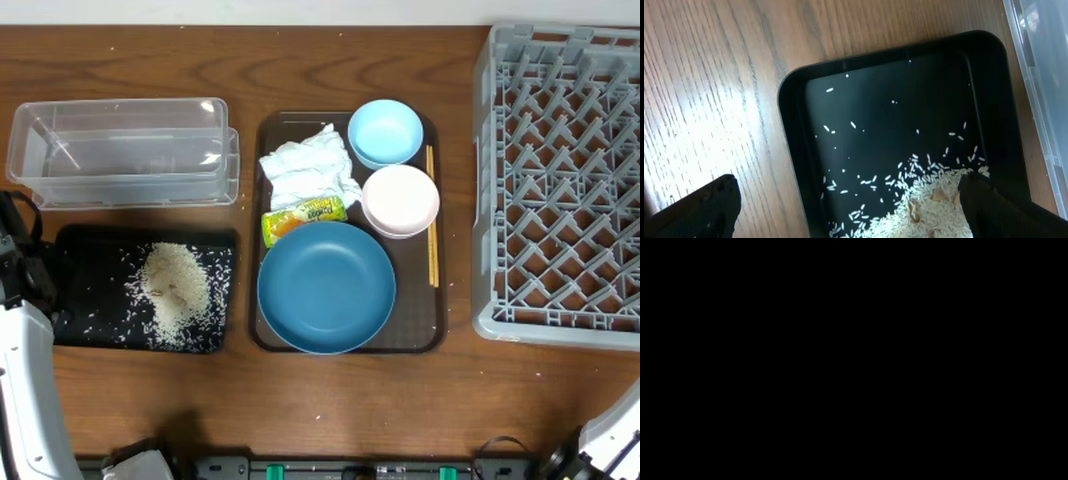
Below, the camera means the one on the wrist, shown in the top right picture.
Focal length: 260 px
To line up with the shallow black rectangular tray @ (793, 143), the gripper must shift left.
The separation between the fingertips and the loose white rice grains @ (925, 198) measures 183 millimeters.
